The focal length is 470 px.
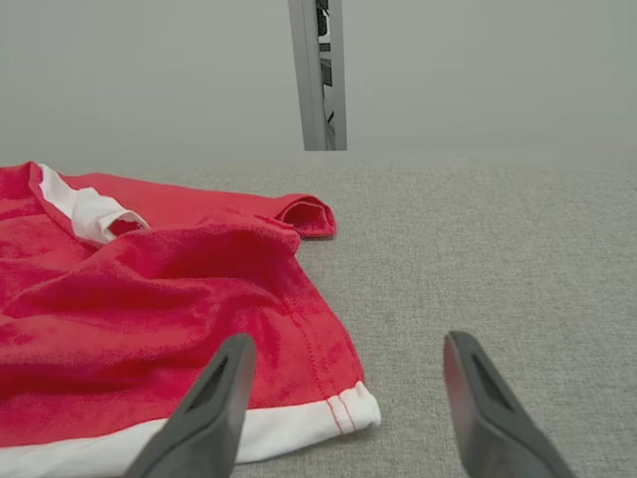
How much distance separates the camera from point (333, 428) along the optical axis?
168 mm

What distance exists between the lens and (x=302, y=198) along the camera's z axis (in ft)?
0.92

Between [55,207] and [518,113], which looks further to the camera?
[518,113]

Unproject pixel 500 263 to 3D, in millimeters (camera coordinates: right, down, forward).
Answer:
(101, 13, 258)

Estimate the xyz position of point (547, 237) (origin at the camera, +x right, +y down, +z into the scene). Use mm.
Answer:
(138, -1, 279)

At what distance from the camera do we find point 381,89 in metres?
0.71

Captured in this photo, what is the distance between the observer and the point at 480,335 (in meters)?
0.21

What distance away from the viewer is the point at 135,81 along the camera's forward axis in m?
0.73

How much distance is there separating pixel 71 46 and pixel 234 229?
2.159ft

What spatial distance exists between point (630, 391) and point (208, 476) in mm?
183

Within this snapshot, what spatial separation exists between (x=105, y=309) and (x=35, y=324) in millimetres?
27

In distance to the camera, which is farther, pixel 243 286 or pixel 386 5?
pixel 386 5

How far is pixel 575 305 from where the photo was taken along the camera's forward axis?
0.23m

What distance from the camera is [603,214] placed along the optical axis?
304 millimetres

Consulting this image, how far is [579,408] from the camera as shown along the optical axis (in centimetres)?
17.5

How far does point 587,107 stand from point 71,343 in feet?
2.39

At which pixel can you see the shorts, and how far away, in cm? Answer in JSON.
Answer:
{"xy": [18, 344], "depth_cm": 19.0}

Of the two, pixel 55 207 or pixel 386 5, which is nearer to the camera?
pixel 55 207
